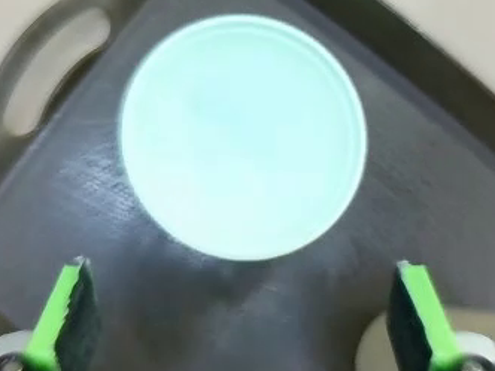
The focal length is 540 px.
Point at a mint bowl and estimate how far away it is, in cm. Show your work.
Position in the image: (240, 139)
Opposite edges: (118, 137), (366, 137)
Size in the image = 366 − 118 = 248 px
Physical size ≈ 11.4 cm
Distance from the camera = focal length × physical size / size in the image = 540 × 11.4 / 248 = 24.8 cm
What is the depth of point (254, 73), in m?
0.251
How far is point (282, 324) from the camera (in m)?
0.285
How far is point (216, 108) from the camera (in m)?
0.248
